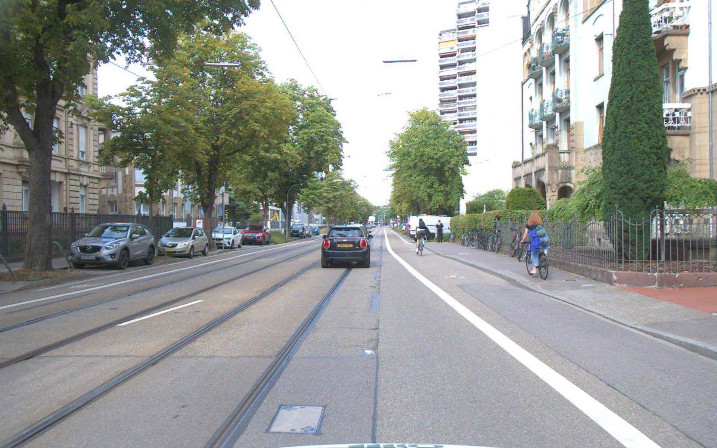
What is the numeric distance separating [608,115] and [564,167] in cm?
1932

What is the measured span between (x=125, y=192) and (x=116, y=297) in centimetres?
4423

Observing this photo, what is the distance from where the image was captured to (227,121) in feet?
111

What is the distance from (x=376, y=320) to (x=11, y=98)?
44.8 ft

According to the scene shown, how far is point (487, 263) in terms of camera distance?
843 inches

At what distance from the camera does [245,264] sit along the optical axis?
22950mm

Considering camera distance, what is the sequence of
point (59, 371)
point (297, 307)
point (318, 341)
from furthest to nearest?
point (297, 307)
point (318, 341)
point (59, 371)

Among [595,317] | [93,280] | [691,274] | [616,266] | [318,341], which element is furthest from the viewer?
[93,280]

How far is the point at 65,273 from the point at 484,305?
13427 mm

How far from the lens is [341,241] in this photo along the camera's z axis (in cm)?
2005

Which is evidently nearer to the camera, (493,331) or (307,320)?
(493,331)

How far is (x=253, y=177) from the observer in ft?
179

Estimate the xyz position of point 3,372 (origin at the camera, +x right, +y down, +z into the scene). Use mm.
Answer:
(-3725, 1500, 6226)

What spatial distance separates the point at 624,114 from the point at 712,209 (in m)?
4.73

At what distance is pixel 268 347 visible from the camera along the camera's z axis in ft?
24.5

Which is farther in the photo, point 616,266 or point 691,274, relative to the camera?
point 616,266

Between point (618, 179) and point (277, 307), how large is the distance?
933cm

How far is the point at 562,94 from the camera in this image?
37.1 meters

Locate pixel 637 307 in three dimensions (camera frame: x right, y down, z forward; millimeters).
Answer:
(4875, 1491, 10767)

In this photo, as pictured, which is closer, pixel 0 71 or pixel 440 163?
pixel 0 71

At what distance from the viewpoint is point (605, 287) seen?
13.8m

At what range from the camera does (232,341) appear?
780 centimetres

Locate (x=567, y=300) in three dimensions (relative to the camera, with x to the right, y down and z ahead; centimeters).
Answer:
(413, 155, 1225)
